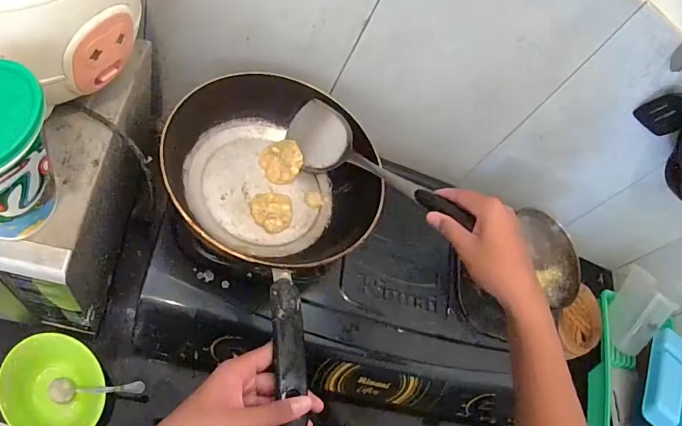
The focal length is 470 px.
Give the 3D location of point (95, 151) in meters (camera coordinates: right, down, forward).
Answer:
(-0.253, -0.072, 0.443)

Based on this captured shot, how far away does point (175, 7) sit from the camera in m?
0.589

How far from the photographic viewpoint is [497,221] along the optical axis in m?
0.455

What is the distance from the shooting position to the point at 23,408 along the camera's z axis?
1.518 feet

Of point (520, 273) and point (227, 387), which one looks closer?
point (227, 387)

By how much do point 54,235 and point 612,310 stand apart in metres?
1.041

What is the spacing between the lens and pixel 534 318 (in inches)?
16.50

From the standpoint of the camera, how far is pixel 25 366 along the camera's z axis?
488 mm

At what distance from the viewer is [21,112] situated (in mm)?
271

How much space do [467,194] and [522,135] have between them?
1.121 ft

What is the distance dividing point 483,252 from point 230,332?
1.112 feet

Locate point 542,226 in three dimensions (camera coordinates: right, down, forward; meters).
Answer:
(0.343, 0.012, 0.745)

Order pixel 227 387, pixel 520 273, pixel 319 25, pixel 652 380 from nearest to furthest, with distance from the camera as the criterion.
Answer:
pixel 227 387 → pixel 520 273 → pixel 319 25 → pixel 652 380

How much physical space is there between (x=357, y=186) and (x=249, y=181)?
0.509 ft

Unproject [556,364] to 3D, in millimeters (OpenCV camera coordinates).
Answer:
(215, 136, 406)

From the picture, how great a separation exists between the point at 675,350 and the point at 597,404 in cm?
22.5

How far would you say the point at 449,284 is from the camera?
2.351ft

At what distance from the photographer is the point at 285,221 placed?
2.042 ft

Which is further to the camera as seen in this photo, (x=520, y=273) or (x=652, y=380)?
(x=652, y=380)

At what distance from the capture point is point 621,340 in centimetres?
86.8

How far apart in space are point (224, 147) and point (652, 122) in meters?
0.698

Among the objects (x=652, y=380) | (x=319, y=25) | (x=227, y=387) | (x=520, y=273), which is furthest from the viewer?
(x=652, y=380)
